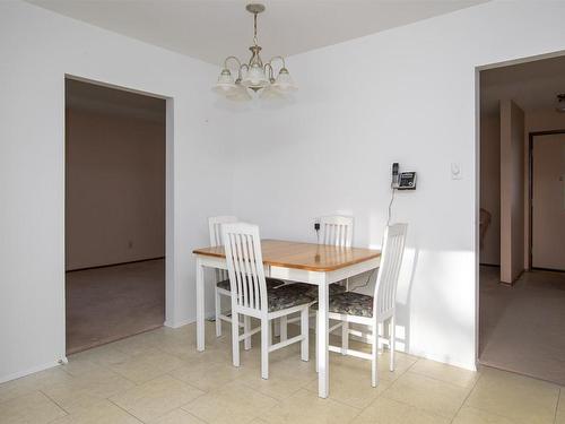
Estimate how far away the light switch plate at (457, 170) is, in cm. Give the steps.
Edges: (456, 162), (456, 180)
True size across the line of sight ≈ 11.9 cm
Size in the image = 180 - 162 = 18 px
Focal length ≈ 400 px
Distance from the camera = focal length × true size / size in the image = 400 × 11.9 / 18 = 264.4 cm
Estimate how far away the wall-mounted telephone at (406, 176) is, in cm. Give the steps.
Edges: (398, 162), (398, 190)
True size across the line of sight ≈ 20.2 cm
Size in the image = 190 - 162 = 28 px
Distance from the camera = focal length × true size / size in the image = 400 × 20.2 / 28 = 288.6 cm
